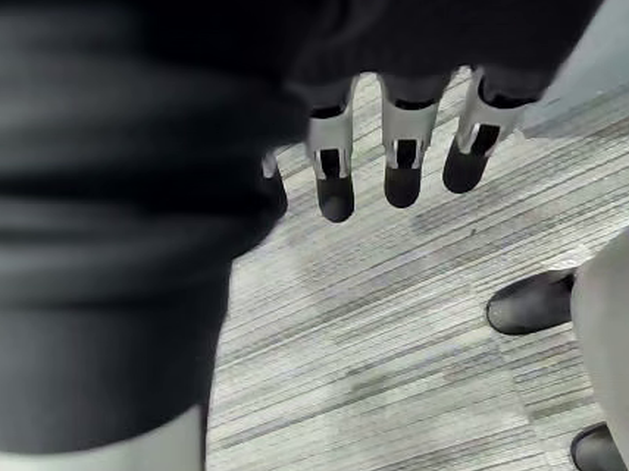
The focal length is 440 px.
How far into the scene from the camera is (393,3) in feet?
0.174

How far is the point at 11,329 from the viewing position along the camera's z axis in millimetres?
65

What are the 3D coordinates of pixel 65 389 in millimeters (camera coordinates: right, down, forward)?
(-38, 23, 68)

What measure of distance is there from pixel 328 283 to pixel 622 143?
439mm

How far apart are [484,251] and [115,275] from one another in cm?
60.5

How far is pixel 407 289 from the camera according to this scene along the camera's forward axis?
647 millimetres

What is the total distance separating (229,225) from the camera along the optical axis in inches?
2.43

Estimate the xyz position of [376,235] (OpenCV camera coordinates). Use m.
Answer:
(0.094, 0.001, 0.675)

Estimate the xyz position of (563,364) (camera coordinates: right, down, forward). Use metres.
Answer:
(0.329, 0.170, 0.555)

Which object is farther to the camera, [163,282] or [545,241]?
[545,241]

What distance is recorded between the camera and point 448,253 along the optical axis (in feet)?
2.061

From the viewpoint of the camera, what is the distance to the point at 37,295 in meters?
0.063

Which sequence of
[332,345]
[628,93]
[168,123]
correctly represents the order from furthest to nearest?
[332,345], [628,93], [168,123]

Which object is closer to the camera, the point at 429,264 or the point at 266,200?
the point at 266,200

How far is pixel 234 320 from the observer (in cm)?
76.7

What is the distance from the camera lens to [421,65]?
6.6cm

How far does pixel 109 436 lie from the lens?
0.236 ft

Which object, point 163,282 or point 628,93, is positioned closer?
point 163,282

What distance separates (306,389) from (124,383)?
26.35 inches

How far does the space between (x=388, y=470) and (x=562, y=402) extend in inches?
10.60

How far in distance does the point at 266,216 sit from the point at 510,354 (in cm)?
60.9

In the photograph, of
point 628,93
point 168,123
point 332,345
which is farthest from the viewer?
point 332,345

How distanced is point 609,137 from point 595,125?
22mm
